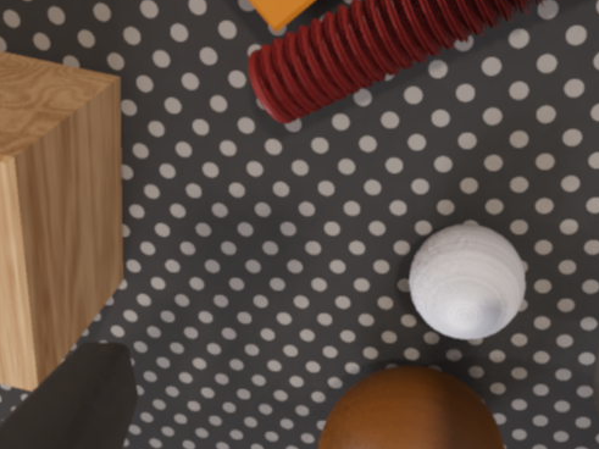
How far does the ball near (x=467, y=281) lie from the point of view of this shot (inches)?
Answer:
7.1in
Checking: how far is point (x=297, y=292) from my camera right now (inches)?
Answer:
9.1in
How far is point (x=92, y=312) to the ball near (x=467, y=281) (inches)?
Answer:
4.5in
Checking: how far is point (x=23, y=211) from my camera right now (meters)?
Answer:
0.172m
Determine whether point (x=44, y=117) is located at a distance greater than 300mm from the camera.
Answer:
no
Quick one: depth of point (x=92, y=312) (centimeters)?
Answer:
22.4cm
